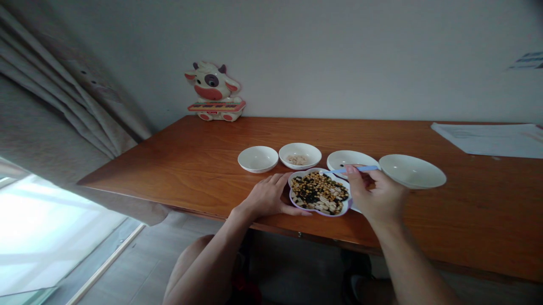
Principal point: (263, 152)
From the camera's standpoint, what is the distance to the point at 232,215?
273 mm

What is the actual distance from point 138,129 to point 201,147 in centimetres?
32.2

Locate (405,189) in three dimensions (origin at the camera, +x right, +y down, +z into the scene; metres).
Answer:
(0.209, 0.073, 0.194)

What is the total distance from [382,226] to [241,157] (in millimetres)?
338

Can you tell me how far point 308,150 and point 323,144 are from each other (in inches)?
4.75

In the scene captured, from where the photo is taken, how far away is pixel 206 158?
1.580 ft

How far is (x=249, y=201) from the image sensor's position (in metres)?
0.285

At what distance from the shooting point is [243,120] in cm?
70.8

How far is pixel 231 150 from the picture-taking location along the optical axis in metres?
0.515

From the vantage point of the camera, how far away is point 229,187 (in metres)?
0.378

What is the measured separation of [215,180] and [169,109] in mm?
726

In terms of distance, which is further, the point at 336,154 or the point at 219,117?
the point at 219,117

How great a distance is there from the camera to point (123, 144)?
550mm

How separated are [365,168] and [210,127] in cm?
68.2

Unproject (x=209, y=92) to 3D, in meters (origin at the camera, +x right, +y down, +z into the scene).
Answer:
(-0.252, -0.359, 0.602)

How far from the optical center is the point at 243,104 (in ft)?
2.107

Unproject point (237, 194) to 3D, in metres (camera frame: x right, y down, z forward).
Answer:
(-0.073, 0.153, 0.357)

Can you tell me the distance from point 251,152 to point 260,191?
0.158 meters

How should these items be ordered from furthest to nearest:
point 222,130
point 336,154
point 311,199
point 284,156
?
1. point 222,130
2. point 284,156
3. point 336,154
4. point 311,199

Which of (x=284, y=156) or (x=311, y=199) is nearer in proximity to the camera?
(x=311, y=199)

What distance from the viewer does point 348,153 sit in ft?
1.166

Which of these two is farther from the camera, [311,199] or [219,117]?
[219,117]

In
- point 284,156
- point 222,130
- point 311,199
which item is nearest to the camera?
point 311,199
